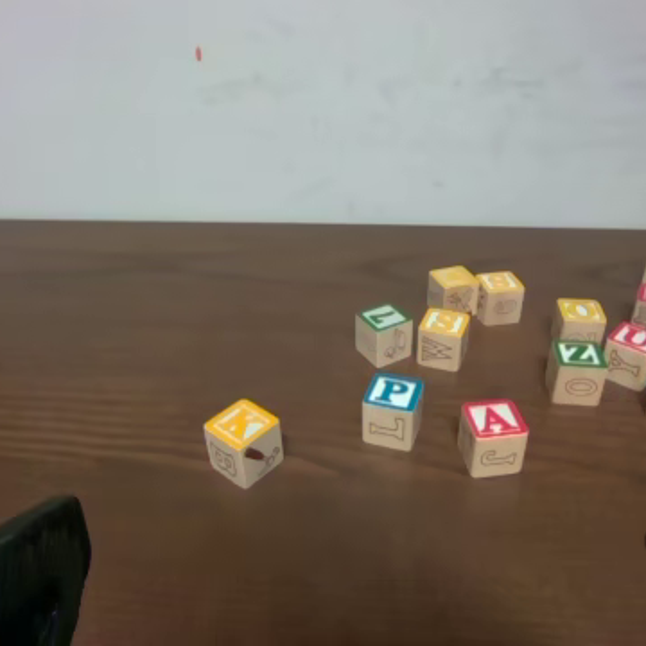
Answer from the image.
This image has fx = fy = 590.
How far should I advance the hand so its fingertips are level with the block at (243, 429)? [metres] Answer: 0.182 meters
Must the end effector translate rightward to align with the block at (243, 429)? Answer: no
